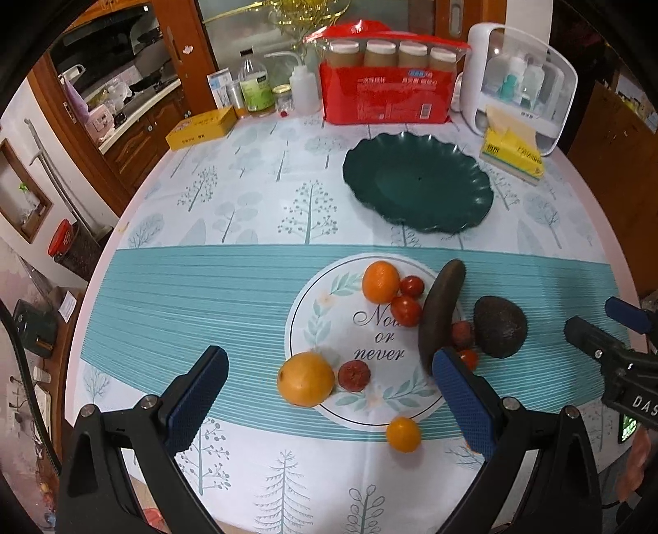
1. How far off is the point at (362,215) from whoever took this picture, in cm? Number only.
34.0
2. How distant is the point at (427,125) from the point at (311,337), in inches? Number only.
20.0
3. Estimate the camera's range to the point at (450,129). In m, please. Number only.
0.450
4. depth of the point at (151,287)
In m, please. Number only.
0.320
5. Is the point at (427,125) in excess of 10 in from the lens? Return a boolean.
true
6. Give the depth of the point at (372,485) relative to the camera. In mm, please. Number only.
184
